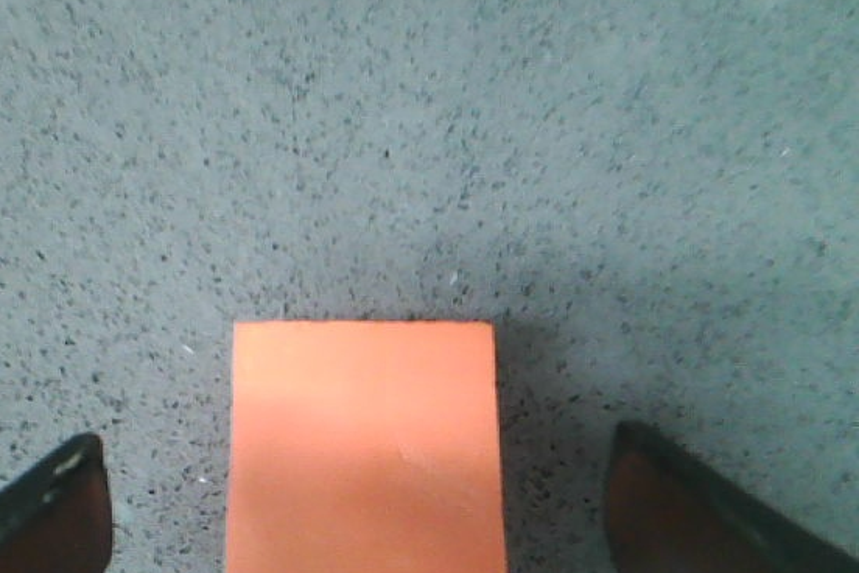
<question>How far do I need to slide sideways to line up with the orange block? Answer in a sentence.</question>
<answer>My estimate is 0.1 centimeters left.</answer>
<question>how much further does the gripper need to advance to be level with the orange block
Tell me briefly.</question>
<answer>Approx. 3.7 centimeters.</answer>
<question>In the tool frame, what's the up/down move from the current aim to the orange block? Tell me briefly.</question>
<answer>Roughly 3.3 centimeters down.</answer>
